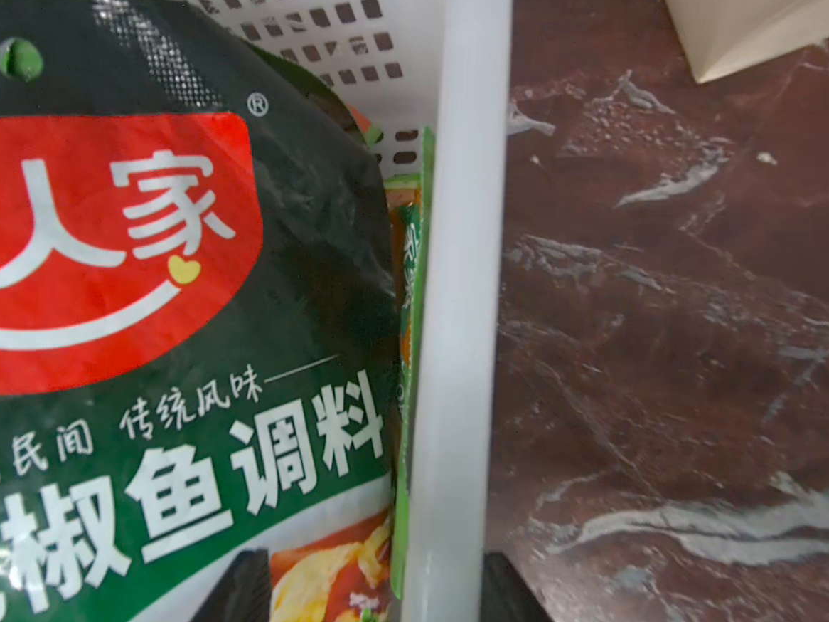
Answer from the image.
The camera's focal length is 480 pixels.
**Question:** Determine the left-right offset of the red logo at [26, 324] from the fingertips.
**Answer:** 66 millimetres left

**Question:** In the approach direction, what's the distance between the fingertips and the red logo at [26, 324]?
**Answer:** 18 millimetres

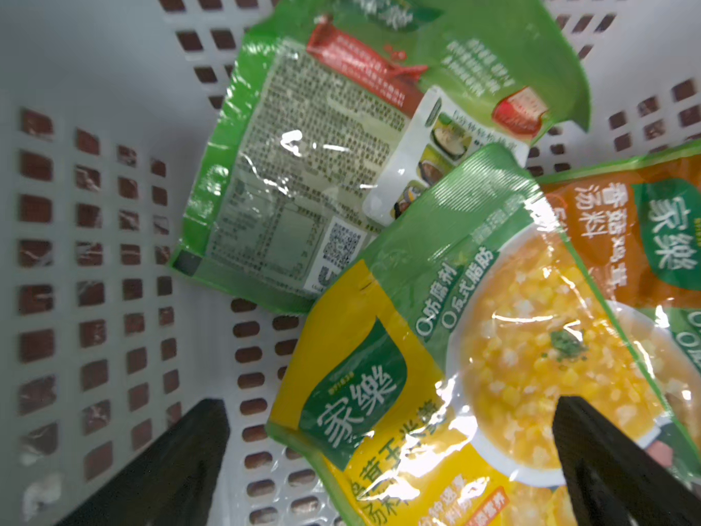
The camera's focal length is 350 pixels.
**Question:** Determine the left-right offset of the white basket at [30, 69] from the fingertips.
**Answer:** 91 millimetres left

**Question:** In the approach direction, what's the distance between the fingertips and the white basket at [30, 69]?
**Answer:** 31 millimetres

